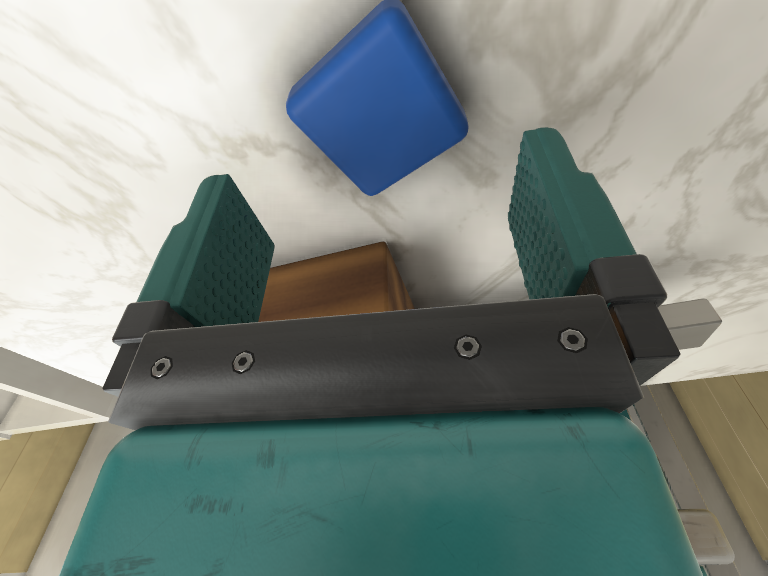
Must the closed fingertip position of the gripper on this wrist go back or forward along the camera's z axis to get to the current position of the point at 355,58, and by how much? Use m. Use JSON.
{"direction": "back", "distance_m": 0.020}

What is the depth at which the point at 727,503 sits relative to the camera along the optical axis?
126.2 centimetres

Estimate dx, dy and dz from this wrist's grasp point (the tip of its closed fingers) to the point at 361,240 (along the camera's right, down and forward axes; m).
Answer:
(-0.010, 0.006, 0.068)

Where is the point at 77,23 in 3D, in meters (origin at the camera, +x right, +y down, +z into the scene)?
(-0.099, -0.085, 0.114)

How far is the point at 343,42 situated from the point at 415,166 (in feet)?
0.156

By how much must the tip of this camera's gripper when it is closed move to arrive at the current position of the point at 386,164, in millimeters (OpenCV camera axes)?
(3, -15, 10)

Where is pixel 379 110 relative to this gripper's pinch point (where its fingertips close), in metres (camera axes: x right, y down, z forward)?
(0.001, -0.028, -0.007)

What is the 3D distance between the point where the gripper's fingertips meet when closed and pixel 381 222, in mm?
57

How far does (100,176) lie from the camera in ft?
0.522

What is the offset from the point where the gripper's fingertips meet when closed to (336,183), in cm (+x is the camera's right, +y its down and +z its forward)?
(-2.0, -1.6, 3.8)

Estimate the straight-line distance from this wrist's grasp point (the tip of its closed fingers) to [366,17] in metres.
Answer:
0.054

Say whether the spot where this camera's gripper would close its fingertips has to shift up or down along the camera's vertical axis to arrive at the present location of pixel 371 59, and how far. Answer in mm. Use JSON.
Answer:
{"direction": "up", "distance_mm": 37}

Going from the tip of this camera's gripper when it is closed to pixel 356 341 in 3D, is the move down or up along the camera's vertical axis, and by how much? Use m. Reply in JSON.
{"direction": "down", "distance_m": 0.043}

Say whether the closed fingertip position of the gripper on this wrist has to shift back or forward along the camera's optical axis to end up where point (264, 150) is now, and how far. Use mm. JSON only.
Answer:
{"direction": "forward", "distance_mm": 23}

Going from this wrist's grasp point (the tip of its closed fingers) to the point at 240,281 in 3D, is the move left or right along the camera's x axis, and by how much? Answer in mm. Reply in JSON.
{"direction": "left", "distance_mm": 46}

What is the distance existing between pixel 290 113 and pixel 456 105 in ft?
0.189

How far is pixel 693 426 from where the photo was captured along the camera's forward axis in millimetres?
1408

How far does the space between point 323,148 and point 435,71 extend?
0.153 ft

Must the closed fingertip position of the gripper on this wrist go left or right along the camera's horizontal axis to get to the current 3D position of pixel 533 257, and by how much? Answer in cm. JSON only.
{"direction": "right", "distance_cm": 4.7}

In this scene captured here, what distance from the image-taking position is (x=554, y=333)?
0.062m
